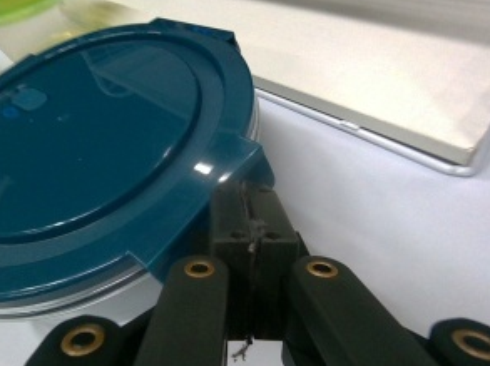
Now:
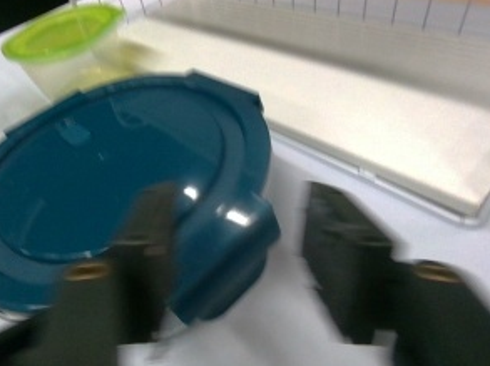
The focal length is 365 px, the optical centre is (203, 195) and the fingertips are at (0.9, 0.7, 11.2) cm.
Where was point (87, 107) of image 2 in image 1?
[44, 70]
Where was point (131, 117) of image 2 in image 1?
[94, 75]
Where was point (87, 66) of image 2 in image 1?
[56, 27]
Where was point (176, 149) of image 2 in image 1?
[146, 103]
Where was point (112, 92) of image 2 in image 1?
[68, 47]
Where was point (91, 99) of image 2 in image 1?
[46, 60]
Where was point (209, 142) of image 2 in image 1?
[183, 90]
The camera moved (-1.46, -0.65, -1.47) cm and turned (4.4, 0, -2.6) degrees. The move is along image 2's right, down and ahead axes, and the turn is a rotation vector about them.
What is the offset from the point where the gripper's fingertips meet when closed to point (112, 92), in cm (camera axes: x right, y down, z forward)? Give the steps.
Same point in image 1: (68, 47)
Lens distortion: small
With the camera's turn undone = (68, 47) rotated by (-4.4, 0, 2.6) degrees = (78, 73)
Shift in x = 78 − 112 = -34 px
Pixels from centre = 78 − 203 = -125 px
Depth = (focal length × move right − pixels from centre × move ahead) ÷ shift = (365 × (-1.46) − (-125) × (-1.47)) ÷ (-34) = (-532.9 − 183.75) ÷ (-34) = -716.65 ÷ (-34) = 21.1 cm
Right of the camera = (x − centre x) × depth ÷ focal length = (112 − 203) × 21.1 ÷ 365 = -5.3 cm
Down from the camera = (y − centre y) × depth ÷ focal length = (92 − 195) × 21.1 ÷ 365 = -6.0 cm
Offset = (right, down, depth) − fingertips = (-5.3, -6.0, 21.1) − (0.9, 0.7, 11.2) = (-6.2, -6.7, 9.9) cm
If I closed now, would that point be between the fingertips? no
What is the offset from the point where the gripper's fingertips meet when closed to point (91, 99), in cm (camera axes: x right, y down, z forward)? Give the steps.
Same point in image 1: (46, 60)
Lens distortion: small
With the camera's turn undone = (46, 60) rotated by (-4.4, 0, 2.6) degrees = (56, 84)
Shift in x = 56 − 91 = -35 px
Pixels from centre = 56 − 203 = -147 px
Depth = (focal length × move right − pixels from centre × move ahead) ÷ shift = (365 × (-1.46) − (-147) × (-1.47)) ÷ (-35) = (-532.9 − 216.09) ÷ (-35) = -748.99 ÷ (-35) = 21.4 cm
Right of the camera = (x − centre x) × depth ÷ focal length = (91 − 203) × 21.4 ÷ 365 = -6.6 cm
Down from the camera = (y − centre y) × depth ÷ focal length = (99 − 195) × 21.4 ÷ 365 = -5.6 cm
Offset = (right, down, depth) − fingertips = (-6.6, -5.6, 21.4) − (0.9, 0.7, 11.2) = (-7.5, -6.3, 10.2) cm
If I closed now, would that point be between the fingertips? no
